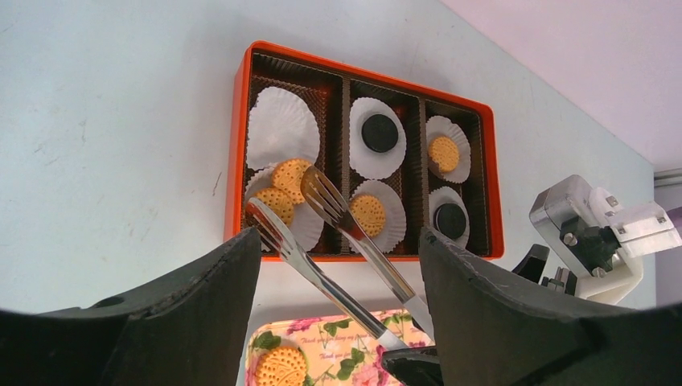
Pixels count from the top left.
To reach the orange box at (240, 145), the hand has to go left.
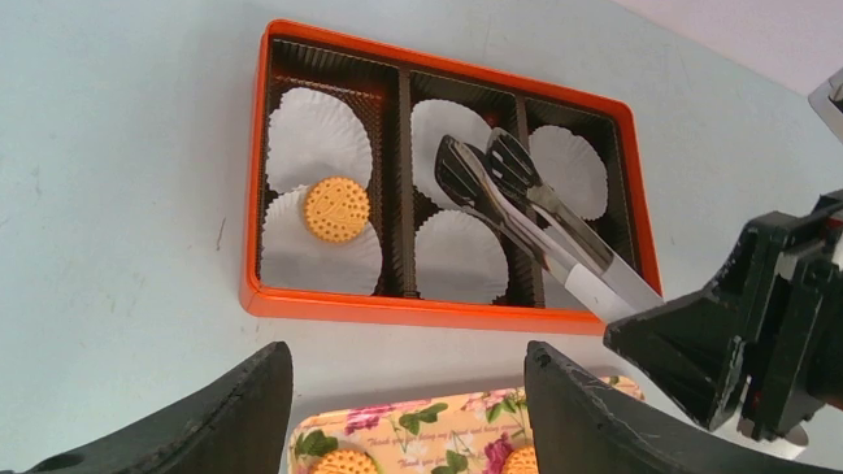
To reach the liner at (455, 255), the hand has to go right.
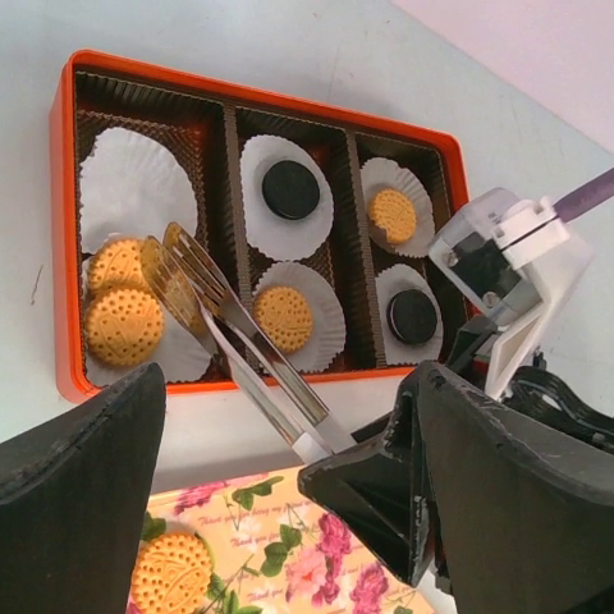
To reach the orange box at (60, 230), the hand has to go left.
